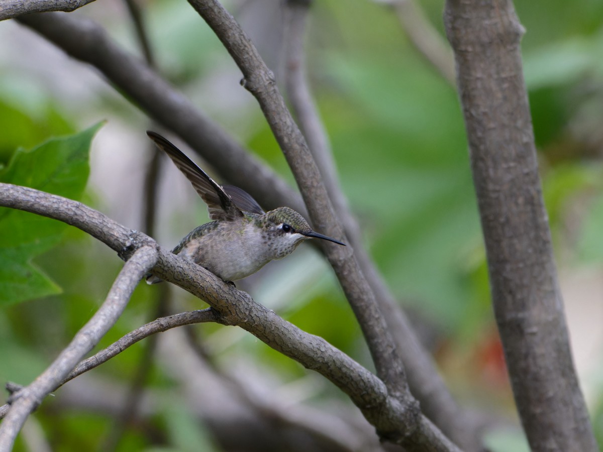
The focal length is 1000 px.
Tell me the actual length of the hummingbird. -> 8.7 cm
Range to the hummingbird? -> 38.7 cm
